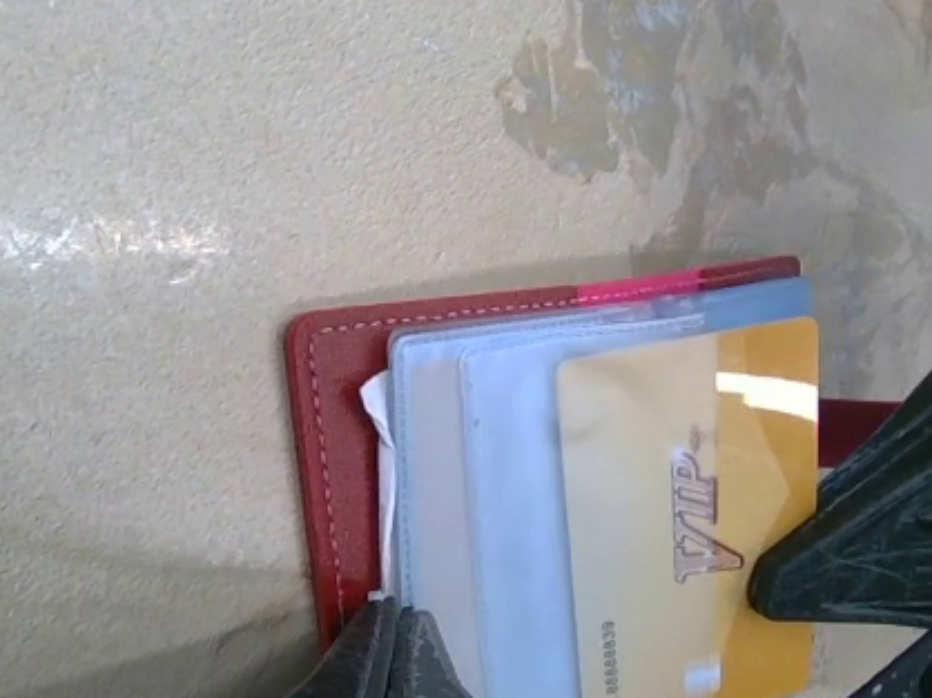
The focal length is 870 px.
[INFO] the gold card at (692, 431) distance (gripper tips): 67 mm
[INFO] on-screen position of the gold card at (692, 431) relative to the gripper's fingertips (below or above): above
